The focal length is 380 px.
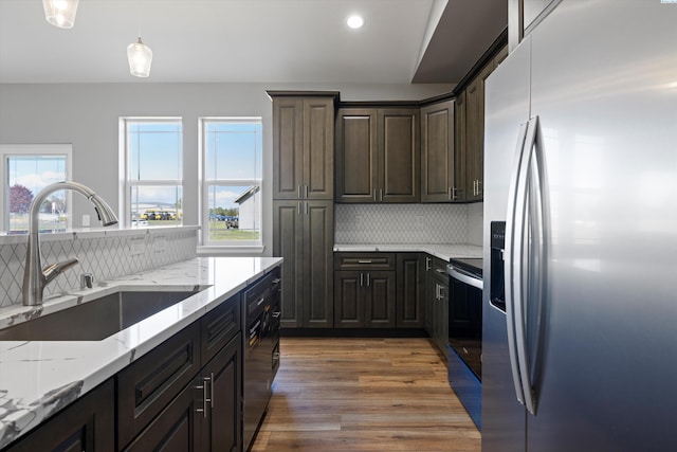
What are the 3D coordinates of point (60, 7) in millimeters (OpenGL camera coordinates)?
(-1525, 1197, -2111)

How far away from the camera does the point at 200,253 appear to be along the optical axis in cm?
465

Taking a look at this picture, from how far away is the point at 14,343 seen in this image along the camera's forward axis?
2.95ft

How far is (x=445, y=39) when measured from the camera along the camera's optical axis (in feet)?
11.3

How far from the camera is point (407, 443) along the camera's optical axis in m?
2.11

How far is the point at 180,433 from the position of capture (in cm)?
114

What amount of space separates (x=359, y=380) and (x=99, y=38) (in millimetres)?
4283

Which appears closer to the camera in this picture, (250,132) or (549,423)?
(549,423)

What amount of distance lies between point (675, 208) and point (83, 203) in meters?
5.42

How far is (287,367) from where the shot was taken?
317 cm

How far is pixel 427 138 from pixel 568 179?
3285 millimetres

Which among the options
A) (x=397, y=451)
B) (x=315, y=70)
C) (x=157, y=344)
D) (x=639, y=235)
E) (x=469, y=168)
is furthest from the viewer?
(x=315, y=70)

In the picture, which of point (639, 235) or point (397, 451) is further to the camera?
point (397, 451)

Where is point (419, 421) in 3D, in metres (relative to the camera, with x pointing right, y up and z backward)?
(0.49, -1.19, -2.33)

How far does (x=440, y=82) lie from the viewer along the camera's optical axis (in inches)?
177

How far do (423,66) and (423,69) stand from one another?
3.5 inches

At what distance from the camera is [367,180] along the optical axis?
423cm

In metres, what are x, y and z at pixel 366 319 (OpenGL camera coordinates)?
(0.29, -0.96, -3.97)

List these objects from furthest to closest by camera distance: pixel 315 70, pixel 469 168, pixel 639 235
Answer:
pixel 315 70, pixel 469 168, pixel 639 235

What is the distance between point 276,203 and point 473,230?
220 centimetres

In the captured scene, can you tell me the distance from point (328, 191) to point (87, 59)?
10.2 ft

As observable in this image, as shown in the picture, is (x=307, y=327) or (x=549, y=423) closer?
(x=549, y=423)

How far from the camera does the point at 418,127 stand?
4195mm
